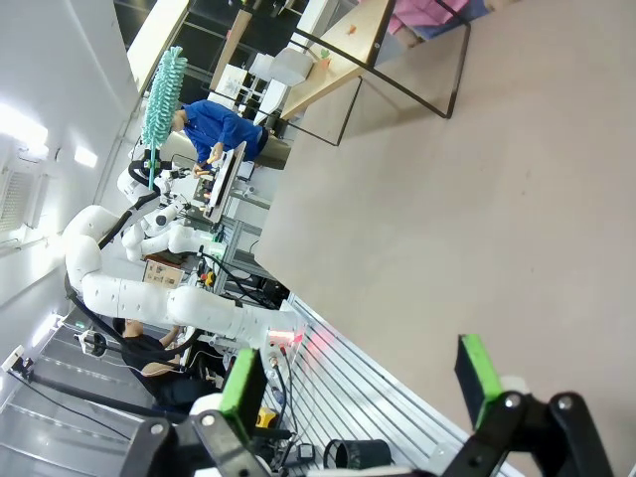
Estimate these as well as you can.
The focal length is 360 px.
Input: How much distance lies between the spot at 34,300 and the spot at 232,160, point to point?
(A) 610 centimeters (B) 336 centimeters (C) 102 centimeters (D) 185 centimeters
Output: B
Input: What distance separates the spot at 411,233 from the spot at 512,197?
(A) 17 centimeters (B) 12 centimeters (C) 8 centimeters (D) 5 centimeters
Output: A
Input: Between the spot at 45,328 and the spot at 512,197, which is at greater depth?
(A) the spot at 512,197 (B) the spot at 45,328
Output: B
Input: Tell me which of the spot at 411,233 and the spot at 34,300 is more distant from the lens.
(A) the spot at 34,300 (B) the spot at 411,233
Output: A
Input: Determine the distance from the spot at 45,328 to the spot at 403,169.
(A) 255 centimeters (B) 536 centimeters
Output: B
Input: From the camera, how far is the spot at 403,169?
(A) 34 centimeters (B) 57 centimeters
Output: B
Input: What distance separates the spot at 525,79 from the camera?
(A) 37 centimeters (B) 6 centimeters (C) 11 centimeters (D) 20 centimeters
Output: A
Input: What's the z-distance of the spot at 232,160 from the camera?
(A) 398 centimeters (B) 128 centimeters (C) 226 centimeters (D) 701 centimeters
Output: C
